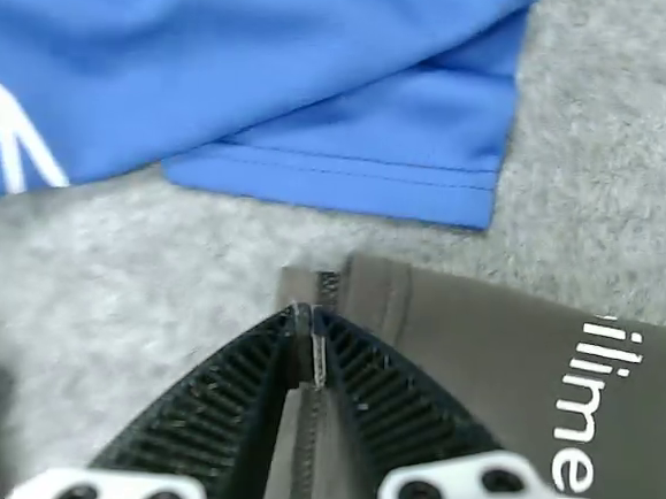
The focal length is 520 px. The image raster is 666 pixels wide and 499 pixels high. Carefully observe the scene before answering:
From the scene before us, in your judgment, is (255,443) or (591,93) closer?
(255,443)

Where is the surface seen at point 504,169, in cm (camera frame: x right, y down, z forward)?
(5.6, -2.6, 17.0)

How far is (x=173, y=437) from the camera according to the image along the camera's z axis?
0.285ft

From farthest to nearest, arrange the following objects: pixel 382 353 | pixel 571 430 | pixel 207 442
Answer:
pixel 571 430 → pixel 382 353 → pixel 207 442

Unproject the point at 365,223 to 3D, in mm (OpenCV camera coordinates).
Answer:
(10, -8, 167)

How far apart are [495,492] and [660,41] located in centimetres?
16.6

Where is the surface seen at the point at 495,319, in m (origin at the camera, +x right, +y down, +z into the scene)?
(0.047, 0.020, 0.152)

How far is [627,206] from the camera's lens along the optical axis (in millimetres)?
169

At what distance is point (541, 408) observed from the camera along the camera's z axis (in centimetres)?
15.1

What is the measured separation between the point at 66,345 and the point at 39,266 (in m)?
0.026

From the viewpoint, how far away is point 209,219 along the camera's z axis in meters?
0.164

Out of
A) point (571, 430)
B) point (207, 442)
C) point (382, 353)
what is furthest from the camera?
point (571, 430)

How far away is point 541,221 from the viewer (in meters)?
0.168

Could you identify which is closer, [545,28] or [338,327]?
[338,327]

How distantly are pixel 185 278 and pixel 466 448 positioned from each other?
107mm

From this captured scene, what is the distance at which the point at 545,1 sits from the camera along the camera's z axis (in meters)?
0.173

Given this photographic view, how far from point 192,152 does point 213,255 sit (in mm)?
34

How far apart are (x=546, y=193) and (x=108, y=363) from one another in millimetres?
148

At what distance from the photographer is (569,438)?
0.151m

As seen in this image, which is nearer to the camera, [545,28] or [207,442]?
[207,442]

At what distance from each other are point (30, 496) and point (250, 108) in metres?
0.123

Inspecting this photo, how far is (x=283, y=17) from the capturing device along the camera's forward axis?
16.3 cm

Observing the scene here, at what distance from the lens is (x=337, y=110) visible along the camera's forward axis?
169 millimetres
